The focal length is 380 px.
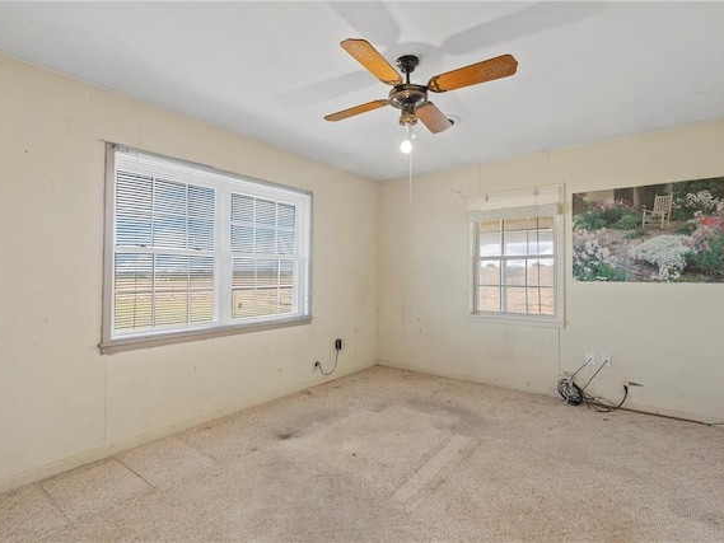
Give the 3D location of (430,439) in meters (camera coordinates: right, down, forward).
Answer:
(0.52, 1.27, 2.85)

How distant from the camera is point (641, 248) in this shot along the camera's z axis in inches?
133

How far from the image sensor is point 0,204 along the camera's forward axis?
2.21m

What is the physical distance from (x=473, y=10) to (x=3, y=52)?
2627 millimetres

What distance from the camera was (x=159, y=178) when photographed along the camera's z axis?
9.74 feet

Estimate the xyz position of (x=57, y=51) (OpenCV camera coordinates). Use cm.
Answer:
(-174, -126, 220)

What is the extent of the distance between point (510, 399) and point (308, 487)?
7.65 feet

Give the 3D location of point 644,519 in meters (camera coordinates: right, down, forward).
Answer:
(1.44, 1.26, 1.90)

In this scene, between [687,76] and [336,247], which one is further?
[336,247]

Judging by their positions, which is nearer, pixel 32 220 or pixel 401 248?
pixel 32 220

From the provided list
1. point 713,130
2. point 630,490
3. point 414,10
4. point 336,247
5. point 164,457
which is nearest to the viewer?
point 414,10

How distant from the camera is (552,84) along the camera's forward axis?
2502 mm

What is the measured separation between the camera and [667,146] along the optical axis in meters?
3.25

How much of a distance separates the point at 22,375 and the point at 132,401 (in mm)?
672

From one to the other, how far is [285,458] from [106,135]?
2.52m

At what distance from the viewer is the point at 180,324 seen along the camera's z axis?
10.2 feet

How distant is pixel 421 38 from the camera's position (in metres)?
2.04

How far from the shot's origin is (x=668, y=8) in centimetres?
178

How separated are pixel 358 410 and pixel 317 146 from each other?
2.56m

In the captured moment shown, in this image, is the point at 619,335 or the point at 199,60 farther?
the point at 619,335

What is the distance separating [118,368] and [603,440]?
3.55 metres

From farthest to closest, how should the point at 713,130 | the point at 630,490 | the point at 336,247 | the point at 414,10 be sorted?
1. the point at 336,247
2. the point at 713,130
3. the point at 630,490
4. the point at 414,10

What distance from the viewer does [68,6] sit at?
6.04ft
